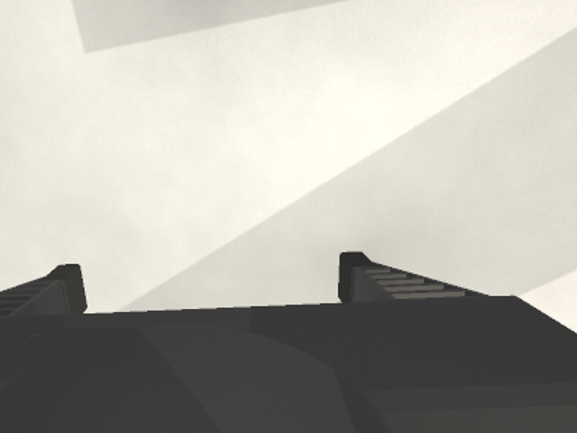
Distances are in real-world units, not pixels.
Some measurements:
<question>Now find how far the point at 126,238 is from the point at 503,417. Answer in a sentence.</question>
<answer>My estimate is 14.2 cm.</answer>
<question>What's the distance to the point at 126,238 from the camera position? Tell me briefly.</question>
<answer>15.7 cm from the camera.</answer>
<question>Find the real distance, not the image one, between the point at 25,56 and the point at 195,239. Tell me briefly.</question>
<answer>approx 9.6 cm</answer>
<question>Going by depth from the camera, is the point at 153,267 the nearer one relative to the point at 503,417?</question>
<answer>No.</answer>
